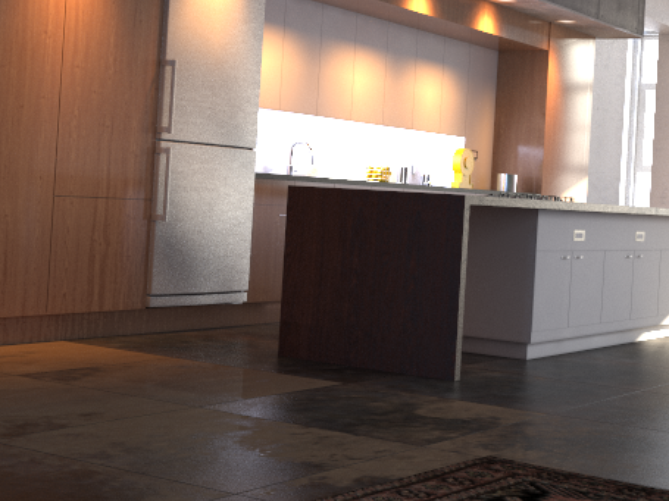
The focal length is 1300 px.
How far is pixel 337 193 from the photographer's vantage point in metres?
7.15

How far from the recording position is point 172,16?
7.99 metres

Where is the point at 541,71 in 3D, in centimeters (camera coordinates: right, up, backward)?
(201, 174, -1246)

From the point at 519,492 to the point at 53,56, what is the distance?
4.24 m

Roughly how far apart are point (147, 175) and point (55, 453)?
12.1 ft

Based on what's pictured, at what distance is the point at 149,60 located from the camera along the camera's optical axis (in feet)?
25.9

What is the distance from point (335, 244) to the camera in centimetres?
715

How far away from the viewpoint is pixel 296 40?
32.8 feet

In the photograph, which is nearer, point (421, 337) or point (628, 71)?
point (421, 337)

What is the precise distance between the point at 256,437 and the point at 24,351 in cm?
247

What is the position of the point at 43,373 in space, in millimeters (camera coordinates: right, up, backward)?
(-1367, -578, -6248)

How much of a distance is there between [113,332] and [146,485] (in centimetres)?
395

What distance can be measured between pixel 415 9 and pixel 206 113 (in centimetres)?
277

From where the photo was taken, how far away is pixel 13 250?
23.5ft

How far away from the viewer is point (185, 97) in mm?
8126

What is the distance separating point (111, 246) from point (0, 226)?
0.84 m

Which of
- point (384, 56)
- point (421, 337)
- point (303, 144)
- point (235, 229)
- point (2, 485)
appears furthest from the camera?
point (384, 56)

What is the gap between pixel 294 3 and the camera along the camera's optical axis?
32.7ft

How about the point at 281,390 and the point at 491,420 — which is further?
the point at 281,390

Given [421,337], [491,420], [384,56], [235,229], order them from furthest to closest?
[384,56] > [235,229] > [421,337] > [491,420]

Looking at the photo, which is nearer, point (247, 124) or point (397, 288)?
point (397, 288)

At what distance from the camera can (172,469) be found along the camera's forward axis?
14.1 feet

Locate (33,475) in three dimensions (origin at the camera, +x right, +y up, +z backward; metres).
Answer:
(-0.93, -0.69, -4.13)
